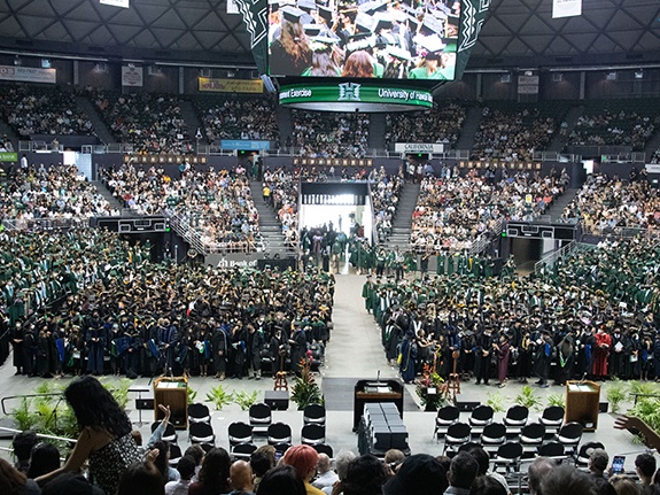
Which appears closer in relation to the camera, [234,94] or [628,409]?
[628,409]

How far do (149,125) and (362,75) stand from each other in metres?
21.2

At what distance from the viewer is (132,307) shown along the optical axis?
20.5m

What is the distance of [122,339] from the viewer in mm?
18768

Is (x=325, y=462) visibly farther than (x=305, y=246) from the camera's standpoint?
No

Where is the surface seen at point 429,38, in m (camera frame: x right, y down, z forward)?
(4.20, -8.78, 32.33)

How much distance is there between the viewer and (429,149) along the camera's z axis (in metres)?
48.2

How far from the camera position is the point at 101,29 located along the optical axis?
1936 inches

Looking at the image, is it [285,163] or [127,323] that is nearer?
[127,323]

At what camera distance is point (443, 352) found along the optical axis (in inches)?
751

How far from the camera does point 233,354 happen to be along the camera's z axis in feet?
63.4

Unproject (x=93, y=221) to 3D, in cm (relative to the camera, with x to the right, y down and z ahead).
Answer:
(-1106, -123, 3594)

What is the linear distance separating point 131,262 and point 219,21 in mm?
25385

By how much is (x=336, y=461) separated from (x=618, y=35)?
152 ft

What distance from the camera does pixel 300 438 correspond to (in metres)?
13.7

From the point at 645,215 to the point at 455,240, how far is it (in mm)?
9411

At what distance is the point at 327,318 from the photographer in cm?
2281

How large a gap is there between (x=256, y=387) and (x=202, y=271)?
9936 millimetres

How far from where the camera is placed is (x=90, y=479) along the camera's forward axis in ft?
17.3

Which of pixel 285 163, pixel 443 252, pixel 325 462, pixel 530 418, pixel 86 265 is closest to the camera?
pixel 325 462

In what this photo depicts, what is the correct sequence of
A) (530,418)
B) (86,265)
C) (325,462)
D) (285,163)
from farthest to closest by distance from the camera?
(285,163) > (86,265) > (530,418) > (325,462)

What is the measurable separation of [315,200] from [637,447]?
3101 cm

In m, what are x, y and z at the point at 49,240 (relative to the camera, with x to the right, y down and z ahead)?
(-10.96, -0.27, 30.06)
